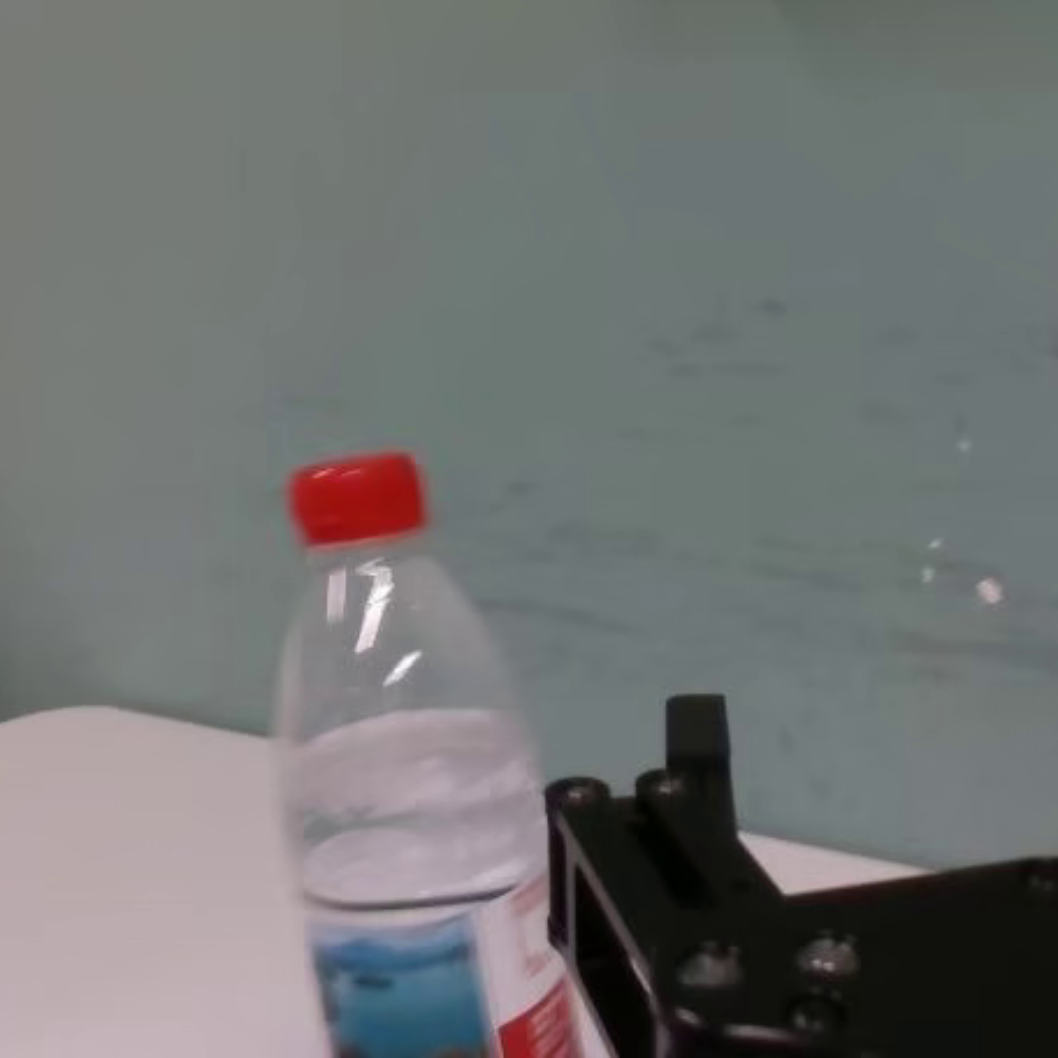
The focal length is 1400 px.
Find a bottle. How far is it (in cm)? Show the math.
Pixel: (411, 792)
Opposite edges: (280, 791), (535, 744)
Span in the image = √((535 - 280)² + (791 - 744)²) = 259 px
Physical span ≈ 6.3 cm
Distance = focal length · physical span / span in the image = 1400 · 6.3 / 259 = 34.1 cm
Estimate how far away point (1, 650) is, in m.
1.124
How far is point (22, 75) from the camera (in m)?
0.898
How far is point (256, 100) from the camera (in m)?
0.758
